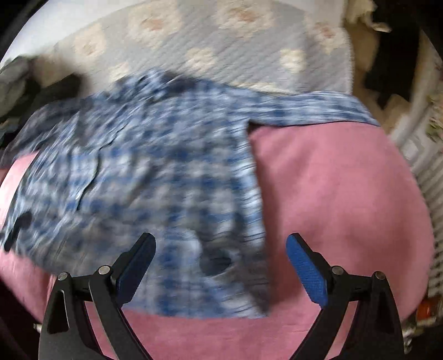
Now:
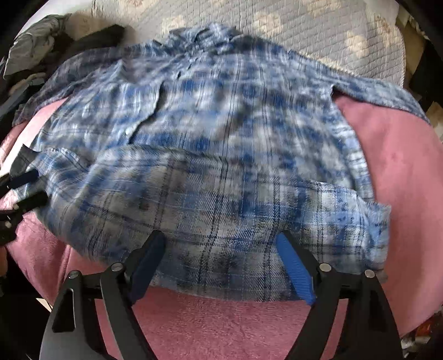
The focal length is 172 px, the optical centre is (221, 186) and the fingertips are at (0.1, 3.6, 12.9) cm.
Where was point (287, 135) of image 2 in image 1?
[181, 189]
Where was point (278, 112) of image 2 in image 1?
[181, 166]
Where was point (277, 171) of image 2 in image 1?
[158, 227]
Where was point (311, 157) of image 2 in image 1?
[198, 206]
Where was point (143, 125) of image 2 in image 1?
[86, 191]
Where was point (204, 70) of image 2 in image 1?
[134, 128]
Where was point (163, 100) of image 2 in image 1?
[100, 166]
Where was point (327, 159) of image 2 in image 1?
[216, 204]
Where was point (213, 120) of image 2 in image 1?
[127, 186]
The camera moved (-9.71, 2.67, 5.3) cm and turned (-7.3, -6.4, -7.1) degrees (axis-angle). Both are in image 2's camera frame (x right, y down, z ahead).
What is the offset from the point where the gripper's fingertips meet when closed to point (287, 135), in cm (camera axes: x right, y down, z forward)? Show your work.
Same point in image 1: (181, 189)
Lens distortion: too large to triangulate
Estimated depth ≈ 17.0 cm
Right of the camera ≈ 7.1 cm
Down from the camera ≈ -5.6 cm
Offset = (right, down, depth) − fingertips = (7.1, -5.6, 17.0) − (0.1, 3.6, 12.9) = (7.0, -9.2, 4.1) cm
Between the fingers? no
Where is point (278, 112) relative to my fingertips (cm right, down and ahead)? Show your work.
Same point in image 1: (181, 166)
Lens distortion: too large to triangulate
Estimated depth ≈ 18.8 cm
Right of the camera ≈ 7.0 cm
Down from the camera ≈ -9.1 cm
Offset = (right, down, depth) − fingertips = (7.0, -9.1, 18.8) − (0.1, 3.6, 12.9) = (6.9, -12.7, 5.9) cm
Between the fingers? no
